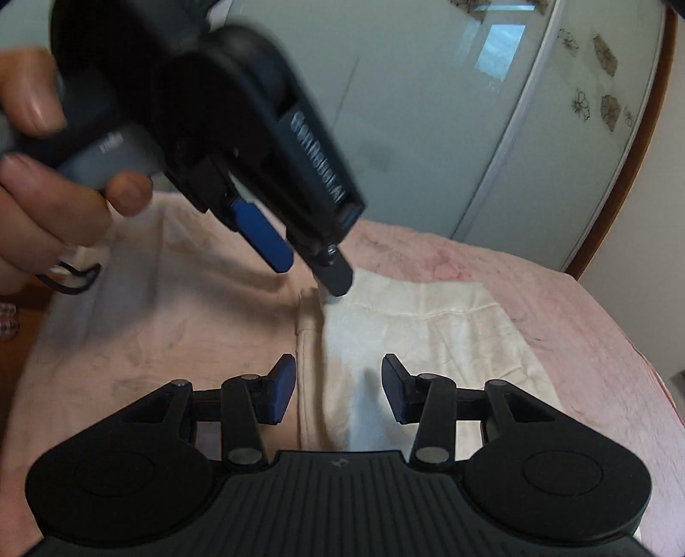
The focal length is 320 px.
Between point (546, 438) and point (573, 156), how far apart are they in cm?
128.9

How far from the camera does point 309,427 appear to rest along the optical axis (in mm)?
140

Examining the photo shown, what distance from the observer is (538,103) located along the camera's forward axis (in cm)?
72.3

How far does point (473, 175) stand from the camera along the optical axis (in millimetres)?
818

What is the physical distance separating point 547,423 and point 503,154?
3.090 feet

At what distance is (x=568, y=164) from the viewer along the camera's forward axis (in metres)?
0.912

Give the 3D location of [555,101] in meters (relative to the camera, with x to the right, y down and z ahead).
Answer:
(0.685, -0.620, 0.732)

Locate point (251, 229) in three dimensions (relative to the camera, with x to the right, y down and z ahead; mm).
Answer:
(-53, -35, 172)

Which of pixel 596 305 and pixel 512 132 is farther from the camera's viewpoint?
pixel 512 132

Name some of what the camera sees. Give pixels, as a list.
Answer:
- pants [411, 343]

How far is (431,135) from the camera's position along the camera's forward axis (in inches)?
27.80

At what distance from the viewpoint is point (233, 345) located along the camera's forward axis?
0.631 feet

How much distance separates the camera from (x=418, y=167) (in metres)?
0.753

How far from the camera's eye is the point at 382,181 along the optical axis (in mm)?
750

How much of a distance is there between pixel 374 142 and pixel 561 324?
1.794 feet

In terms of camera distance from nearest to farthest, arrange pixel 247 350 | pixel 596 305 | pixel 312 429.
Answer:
pixel 312 429
pixel 247 350
pixel 596 305

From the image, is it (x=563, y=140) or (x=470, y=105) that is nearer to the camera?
(x=470, y=105)

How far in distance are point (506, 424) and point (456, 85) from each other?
2.686 ft
